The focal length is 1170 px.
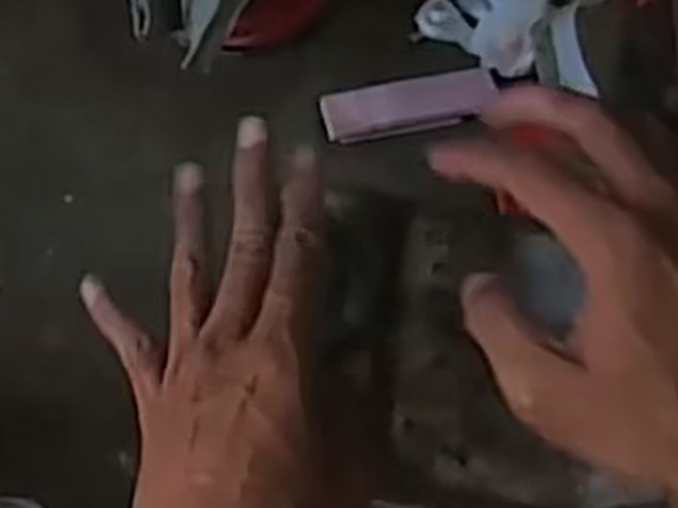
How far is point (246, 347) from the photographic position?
444 mm

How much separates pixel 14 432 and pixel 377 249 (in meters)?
0.281

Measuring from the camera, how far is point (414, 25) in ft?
2.660

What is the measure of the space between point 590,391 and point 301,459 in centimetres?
10.2

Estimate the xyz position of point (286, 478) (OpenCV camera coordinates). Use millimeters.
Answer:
(-19, 78, 425)

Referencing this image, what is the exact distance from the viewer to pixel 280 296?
0.455 m

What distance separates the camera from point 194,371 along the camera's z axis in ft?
1.459

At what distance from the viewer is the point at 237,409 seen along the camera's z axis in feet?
1.415

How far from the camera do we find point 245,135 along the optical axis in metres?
0.493

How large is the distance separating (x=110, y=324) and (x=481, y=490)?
16.9 cm

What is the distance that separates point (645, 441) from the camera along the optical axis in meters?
0.416

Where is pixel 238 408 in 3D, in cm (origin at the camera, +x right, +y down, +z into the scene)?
(-3.7, 5.6, 43.2)

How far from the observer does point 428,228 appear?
1.718 ft

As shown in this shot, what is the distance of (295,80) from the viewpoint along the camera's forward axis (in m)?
0.809

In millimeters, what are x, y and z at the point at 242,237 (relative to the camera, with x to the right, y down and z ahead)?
(-40, -7, 479)
